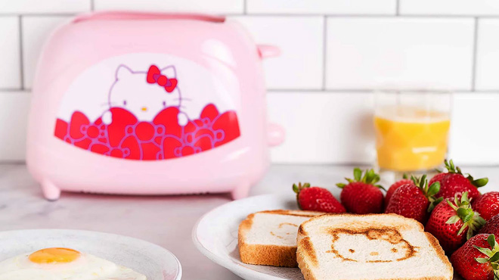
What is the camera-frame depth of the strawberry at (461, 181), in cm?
81.5
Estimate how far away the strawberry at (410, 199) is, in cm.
80.7
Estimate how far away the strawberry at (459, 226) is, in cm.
77.0
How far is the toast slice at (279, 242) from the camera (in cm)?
77.9
